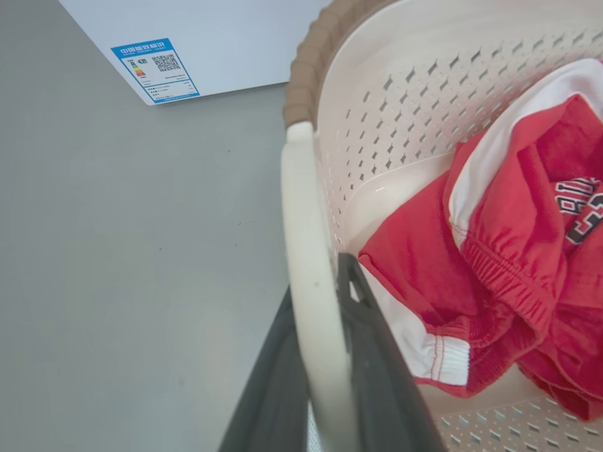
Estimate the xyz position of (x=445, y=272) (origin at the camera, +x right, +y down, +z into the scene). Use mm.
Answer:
(86, 27, 174)

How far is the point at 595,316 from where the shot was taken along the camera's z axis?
5.97 inches

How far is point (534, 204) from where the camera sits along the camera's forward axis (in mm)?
153

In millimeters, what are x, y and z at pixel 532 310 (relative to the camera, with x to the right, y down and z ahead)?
(118, 43, 141)

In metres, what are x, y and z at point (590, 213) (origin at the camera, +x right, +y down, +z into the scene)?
(0.164, -0.007, 0.155)

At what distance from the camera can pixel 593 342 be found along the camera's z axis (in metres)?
0.155

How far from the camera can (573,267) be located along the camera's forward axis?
0.508 ft

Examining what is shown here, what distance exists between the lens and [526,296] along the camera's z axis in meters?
0.141

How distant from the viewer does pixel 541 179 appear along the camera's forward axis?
0.151 meters

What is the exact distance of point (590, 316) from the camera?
0.154 metres

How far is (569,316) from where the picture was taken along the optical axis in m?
0.161

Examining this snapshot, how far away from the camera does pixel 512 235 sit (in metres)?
0.150
